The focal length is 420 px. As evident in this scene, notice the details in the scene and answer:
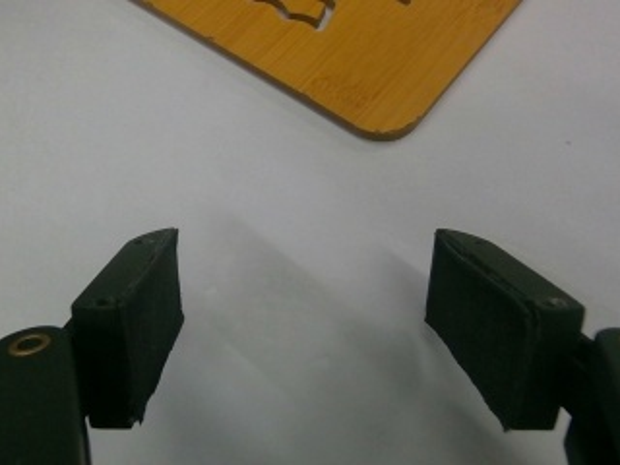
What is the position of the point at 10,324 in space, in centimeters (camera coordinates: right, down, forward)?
(-8.8, 2.7, 11.5)

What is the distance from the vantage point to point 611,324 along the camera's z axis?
0.114m

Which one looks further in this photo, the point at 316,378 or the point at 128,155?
the point at 128,155

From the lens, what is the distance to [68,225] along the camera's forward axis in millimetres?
126

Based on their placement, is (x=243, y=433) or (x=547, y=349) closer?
(x=547, y=349)

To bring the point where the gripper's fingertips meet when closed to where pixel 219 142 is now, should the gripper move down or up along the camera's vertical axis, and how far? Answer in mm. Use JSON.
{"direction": "up", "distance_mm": 36}

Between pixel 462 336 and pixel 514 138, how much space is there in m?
0.077

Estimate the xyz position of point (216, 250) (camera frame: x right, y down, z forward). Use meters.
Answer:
(-0.028, 0.005, 0.122)

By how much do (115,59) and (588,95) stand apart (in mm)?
161

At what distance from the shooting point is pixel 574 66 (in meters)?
0.144

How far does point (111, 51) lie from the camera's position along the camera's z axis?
0.498 ft

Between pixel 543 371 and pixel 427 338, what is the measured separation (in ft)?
0.147

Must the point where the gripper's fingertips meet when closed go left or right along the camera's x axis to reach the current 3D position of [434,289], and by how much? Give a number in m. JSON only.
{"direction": "right", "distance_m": 0.029}

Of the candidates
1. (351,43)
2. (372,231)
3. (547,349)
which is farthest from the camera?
(351,43)

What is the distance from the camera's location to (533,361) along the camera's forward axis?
0.222 feet

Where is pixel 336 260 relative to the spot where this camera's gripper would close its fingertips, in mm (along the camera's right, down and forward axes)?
(9, 2, 8)

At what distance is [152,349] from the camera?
0.074m

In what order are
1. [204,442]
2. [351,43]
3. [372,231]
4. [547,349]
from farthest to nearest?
1. [351,43]
2. [372,231]
3. [204,442]
4. [547,349]

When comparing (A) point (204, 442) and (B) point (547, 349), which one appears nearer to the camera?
(B) point (547, 349)

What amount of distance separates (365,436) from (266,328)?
3.6 cm

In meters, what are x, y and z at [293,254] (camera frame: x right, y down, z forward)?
(-0.005, 0.006, 0.121)

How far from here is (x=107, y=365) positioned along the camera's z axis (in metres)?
0.063

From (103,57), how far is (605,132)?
0.170m

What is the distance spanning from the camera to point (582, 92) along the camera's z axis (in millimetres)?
140

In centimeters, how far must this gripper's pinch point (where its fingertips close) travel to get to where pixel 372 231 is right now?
2.3

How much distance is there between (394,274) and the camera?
0.119 m

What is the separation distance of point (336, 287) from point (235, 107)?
0.070m
